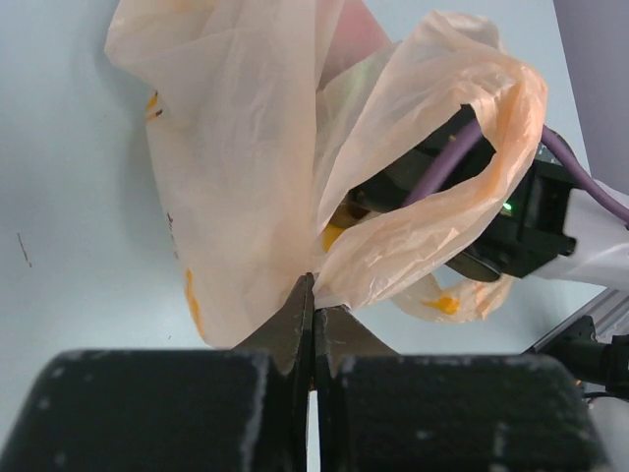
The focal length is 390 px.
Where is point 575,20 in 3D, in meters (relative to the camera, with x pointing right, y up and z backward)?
(0.503, 0.419, -0.735)

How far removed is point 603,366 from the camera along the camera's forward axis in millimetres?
539

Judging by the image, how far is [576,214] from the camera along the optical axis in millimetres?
232

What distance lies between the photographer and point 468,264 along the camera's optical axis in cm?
26.4

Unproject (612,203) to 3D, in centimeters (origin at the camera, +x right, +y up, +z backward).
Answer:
(17.8, 2.0, -22.7)

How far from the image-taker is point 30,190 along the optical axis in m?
0.275

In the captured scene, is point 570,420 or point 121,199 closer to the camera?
point 570,420

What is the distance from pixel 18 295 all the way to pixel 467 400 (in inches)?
12.77

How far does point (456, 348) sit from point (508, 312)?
0.126 metres

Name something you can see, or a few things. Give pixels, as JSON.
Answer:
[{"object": "bag", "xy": [237, 158]}]

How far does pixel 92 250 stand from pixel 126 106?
0.394 ft

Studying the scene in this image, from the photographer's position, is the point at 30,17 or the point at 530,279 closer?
the point at 30,17

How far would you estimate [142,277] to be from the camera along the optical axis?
307 mm

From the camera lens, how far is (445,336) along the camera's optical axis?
1.557ft

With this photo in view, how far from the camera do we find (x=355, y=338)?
0.289 ft

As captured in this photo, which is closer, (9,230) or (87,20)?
(9,230)

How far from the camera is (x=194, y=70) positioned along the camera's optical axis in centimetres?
28.5

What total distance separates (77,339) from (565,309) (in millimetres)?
701
